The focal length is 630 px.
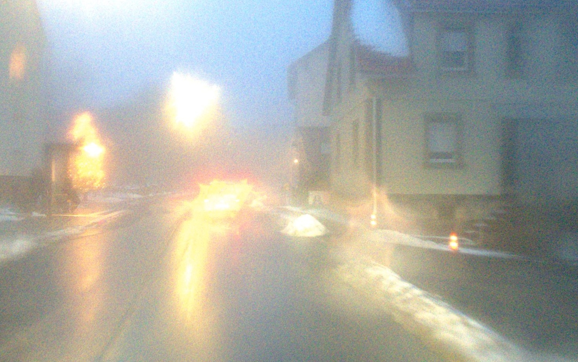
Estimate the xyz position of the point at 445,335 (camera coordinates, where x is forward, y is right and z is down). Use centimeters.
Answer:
(615, 151, 142)

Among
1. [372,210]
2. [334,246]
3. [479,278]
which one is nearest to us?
[479,278]

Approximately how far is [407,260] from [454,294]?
3.99 m

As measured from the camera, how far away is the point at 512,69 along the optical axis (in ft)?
65.4

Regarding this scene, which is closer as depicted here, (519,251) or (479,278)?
(479,278)

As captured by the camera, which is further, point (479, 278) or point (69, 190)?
point (69, 190)

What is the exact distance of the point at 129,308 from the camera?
753 centimetres

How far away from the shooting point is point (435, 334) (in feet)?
20.3

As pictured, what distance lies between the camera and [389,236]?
17.1 meters

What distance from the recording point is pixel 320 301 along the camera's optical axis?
7.91m

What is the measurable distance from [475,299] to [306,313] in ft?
7.01

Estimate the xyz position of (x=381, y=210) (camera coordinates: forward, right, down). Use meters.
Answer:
(17.54, 2.57, 0.78)

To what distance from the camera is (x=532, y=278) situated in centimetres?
1097

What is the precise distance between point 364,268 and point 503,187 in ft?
38.0

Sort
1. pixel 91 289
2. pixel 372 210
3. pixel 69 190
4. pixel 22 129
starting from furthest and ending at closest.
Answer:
pixel 22 129 → pixel 69 190 → pixel 372 210 → pixel 91 289

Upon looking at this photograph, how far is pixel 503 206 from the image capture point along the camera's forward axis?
1970cm

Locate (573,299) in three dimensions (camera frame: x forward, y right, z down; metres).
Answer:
(8.39, 3.72, 1.48)

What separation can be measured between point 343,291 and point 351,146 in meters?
14.9

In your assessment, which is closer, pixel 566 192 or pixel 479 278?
pixel 479 278

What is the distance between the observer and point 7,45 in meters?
24.7

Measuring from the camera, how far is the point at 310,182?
29.4m

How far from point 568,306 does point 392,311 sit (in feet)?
6.85

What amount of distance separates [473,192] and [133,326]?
15.2m
